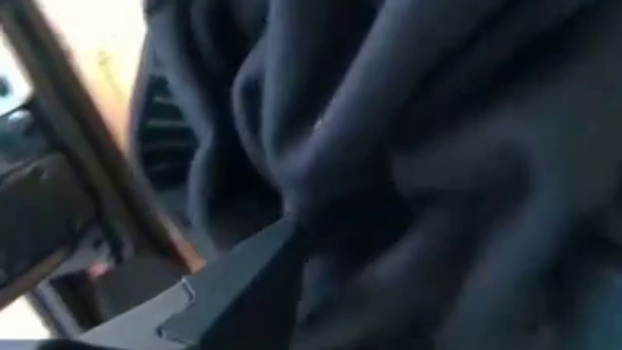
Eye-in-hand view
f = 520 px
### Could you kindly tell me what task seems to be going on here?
The gripper seems to be handling a piece of dark fabric, though the exact goal isn't clear.

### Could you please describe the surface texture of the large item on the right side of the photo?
It looks soft and matte, with many deep folds and wrinkles.

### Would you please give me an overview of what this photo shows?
A close-up, blurry view shows dark, bunched-up fabric filling most of the frame, with a dark, angular gripper finger reaching toward it from the bottom. On the left, there is a tilted, out-of-focus background with brown and dark shapes and some bright areas.

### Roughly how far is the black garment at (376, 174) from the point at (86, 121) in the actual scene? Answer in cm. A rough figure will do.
15 cm

